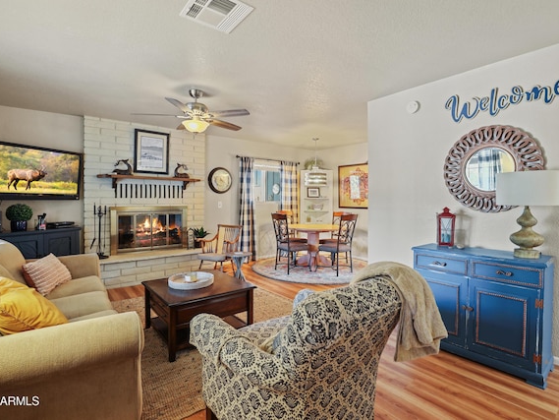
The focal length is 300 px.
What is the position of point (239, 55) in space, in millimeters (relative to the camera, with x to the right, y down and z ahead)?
(-342, -1313, 2578)

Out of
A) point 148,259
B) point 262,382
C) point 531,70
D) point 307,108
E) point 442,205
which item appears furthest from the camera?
point 148,259

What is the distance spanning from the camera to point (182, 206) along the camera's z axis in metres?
5.42

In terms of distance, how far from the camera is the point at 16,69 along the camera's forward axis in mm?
2879

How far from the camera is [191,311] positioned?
8.15 feet

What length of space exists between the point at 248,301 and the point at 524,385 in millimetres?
2176

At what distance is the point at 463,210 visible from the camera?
2876mm

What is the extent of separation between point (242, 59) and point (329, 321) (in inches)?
93.5

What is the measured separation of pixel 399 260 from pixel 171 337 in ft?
8.04

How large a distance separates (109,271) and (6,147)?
199 cm

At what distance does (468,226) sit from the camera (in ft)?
9.31

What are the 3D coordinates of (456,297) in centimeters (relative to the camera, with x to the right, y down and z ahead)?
(148, 73, 251)

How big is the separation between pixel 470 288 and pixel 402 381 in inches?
36.4

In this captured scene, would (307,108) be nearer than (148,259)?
Yes

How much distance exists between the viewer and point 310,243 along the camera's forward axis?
5391mm

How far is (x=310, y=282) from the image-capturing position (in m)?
4.67

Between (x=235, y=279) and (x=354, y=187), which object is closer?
(x=235, y=279)

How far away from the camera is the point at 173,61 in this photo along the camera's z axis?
2.69 m

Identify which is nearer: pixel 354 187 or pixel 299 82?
pixel 299 82

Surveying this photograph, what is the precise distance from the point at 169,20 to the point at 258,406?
94.1 inches

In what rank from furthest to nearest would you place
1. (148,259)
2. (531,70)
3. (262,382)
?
(148,259)
(531,70)
(262,382)

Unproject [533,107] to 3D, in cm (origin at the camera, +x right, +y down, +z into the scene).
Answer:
(211, -85, 247)

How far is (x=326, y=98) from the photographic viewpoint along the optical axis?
362cm
